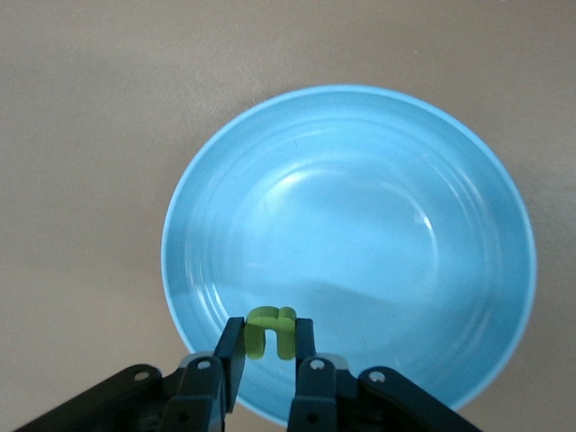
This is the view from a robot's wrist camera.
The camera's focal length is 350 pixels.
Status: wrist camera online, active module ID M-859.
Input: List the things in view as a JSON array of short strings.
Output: ["blue plate", "small green object", "black gripper"]
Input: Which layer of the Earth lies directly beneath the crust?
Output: The mantle
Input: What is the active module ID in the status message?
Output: The active module ID is M-859.
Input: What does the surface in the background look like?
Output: It is a plain, smooth greyish-beige surface.
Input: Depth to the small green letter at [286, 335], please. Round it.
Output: Approximately 6 inches.
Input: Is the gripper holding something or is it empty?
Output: The gripper is holding a small green object between its fingers.
